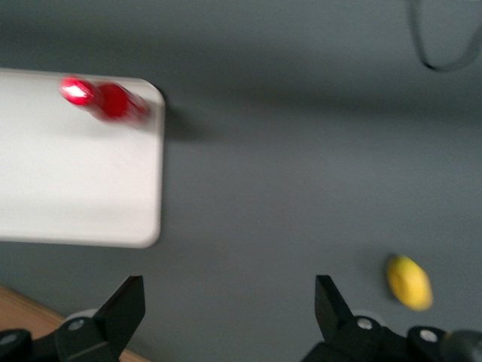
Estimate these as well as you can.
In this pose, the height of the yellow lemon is 6.5 centimeters.
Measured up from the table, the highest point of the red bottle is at 16.3 centimeters.
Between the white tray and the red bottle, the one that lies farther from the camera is the white tray.
